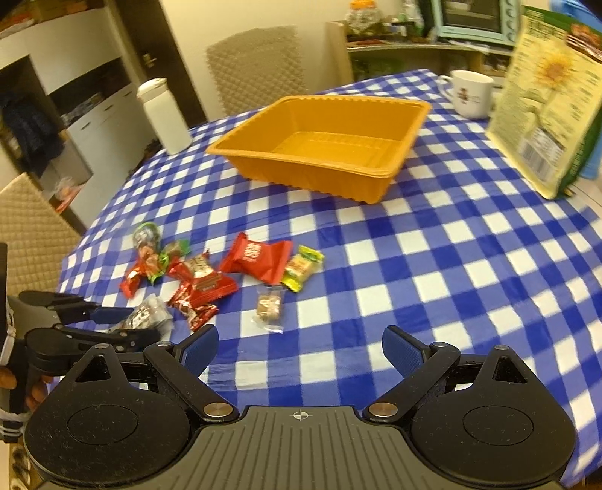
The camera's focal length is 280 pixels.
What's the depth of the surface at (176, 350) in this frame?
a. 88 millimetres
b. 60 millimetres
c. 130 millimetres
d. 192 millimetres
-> a
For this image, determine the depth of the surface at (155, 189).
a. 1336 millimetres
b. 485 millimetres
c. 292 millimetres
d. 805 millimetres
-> b
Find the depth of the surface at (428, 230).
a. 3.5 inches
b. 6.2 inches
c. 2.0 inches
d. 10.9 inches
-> d
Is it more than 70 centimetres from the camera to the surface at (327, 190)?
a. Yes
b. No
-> b
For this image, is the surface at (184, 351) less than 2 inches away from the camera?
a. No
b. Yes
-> a
